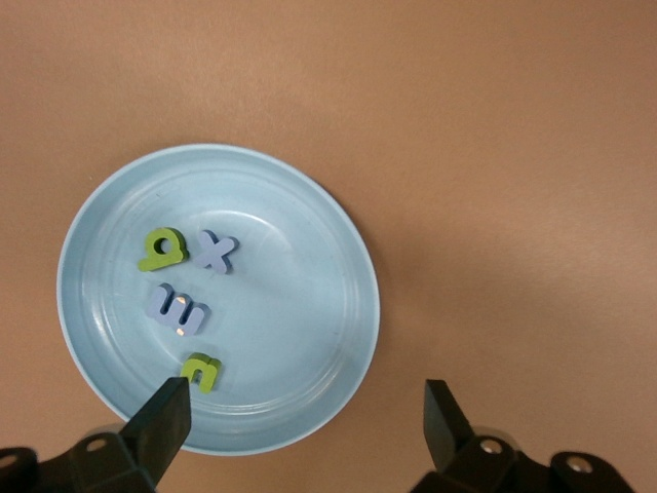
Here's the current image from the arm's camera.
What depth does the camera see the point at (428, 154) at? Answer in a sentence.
The distance from the camera to the point at (428, 154) is 24.5 cm.
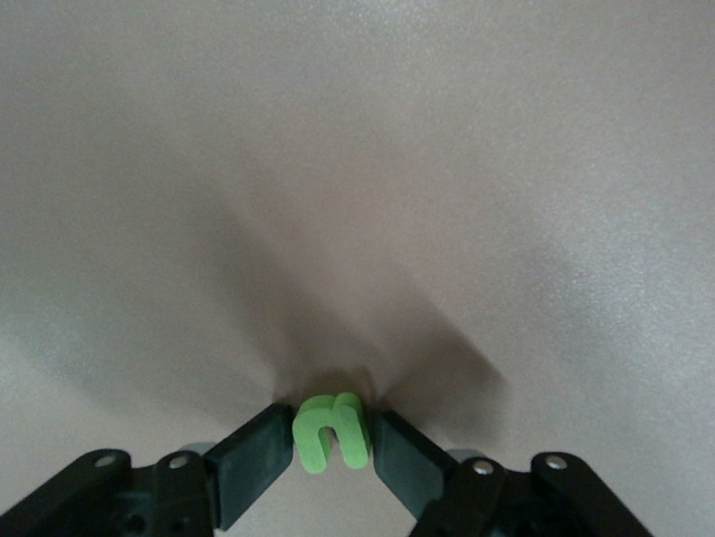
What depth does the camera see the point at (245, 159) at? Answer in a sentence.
The distance from the camera to the point at (245, 159) is 12.7 cm.
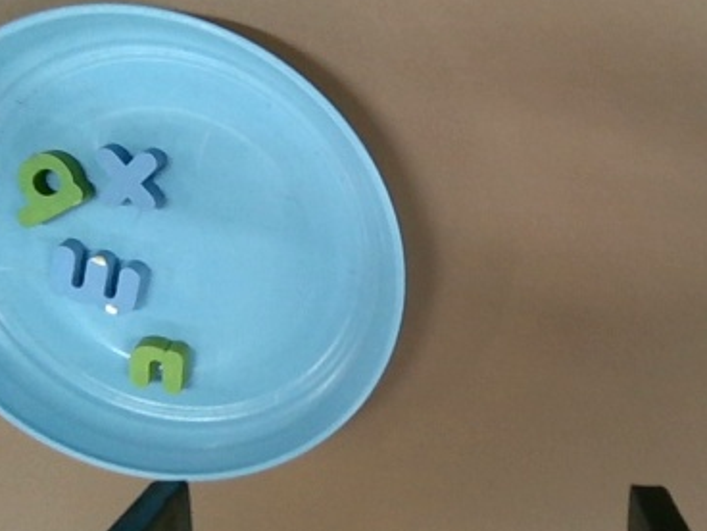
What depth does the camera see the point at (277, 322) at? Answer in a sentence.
The distance from the camera to the point at (277, 322) is 32.7 cm.
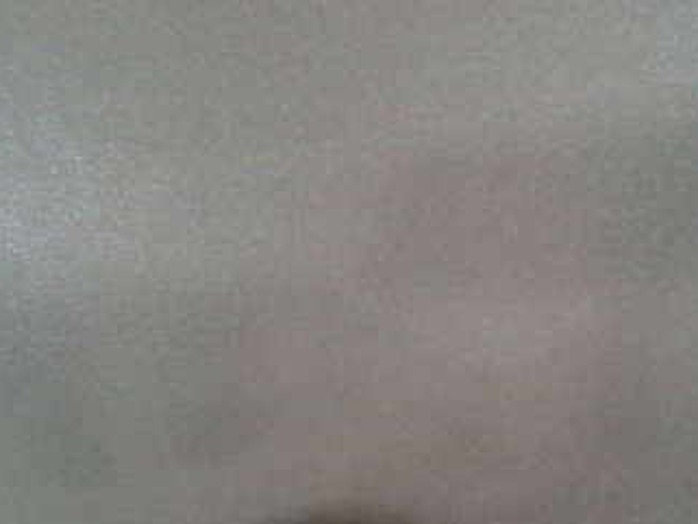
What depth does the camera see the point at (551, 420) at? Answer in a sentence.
The distance from the camera to the point at (551, 420) is 16.1 cm.
